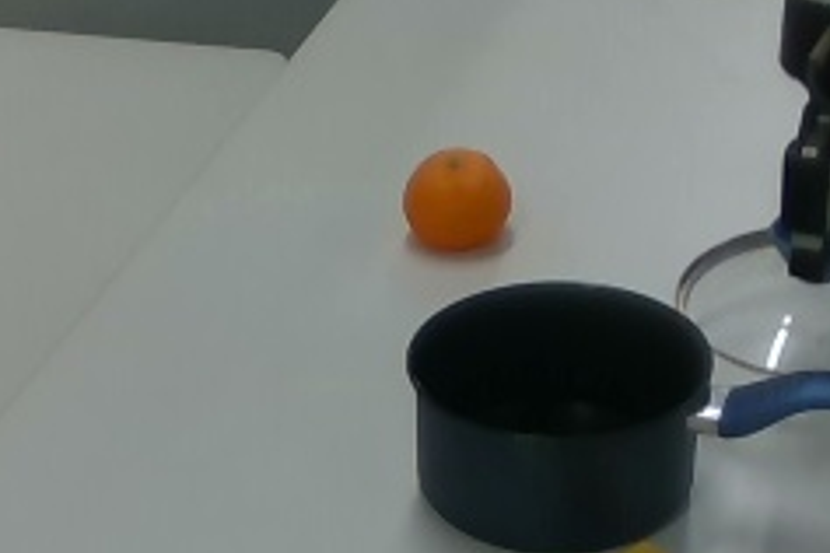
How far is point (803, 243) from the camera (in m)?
1.26
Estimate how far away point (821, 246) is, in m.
1.25
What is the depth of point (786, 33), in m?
1.20
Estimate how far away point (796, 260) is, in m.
1.27
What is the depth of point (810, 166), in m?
1.20
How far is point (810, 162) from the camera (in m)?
1.20
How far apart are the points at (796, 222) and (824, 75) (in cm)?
8.6
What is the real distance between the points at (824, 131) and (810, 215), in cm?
5.1
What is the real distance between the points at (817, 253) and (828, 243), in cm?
0.9
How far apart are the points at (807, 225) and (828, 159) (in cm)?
5.1
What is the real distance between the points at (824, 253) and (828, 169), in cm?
8.3
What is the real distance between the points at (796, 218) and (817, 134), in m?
0.05
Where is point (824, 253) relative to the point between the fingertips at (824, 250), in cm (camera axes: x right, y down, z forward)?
-1.0, 0.7, -3.8
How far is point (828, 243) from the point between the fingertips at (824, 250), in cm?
4.5
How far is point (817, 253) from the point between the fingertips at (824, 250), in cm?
4.8
